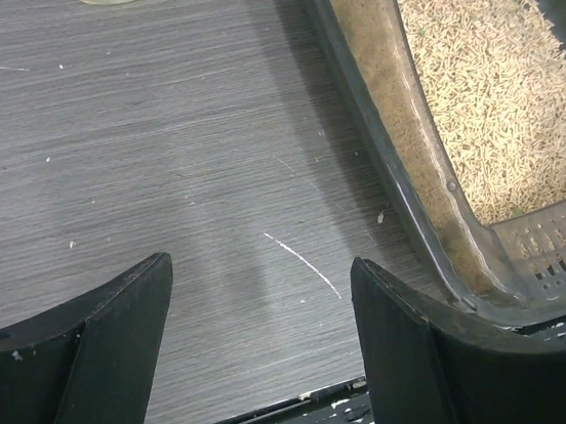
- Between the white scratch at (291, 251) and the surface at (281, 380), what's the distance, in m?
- 0.097 meters
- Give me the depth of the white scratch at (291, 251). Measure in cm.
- 31.1 centimeters
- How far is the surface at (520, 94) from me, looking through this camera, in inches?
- 13.6 inches
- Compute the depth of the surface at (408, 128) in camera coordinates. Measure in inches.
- 10.0 inches
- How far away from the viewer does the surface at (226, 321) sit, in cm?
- 29.5 centimeters
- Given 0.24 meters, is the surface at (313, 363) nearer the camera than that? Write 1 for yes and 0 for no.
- 0
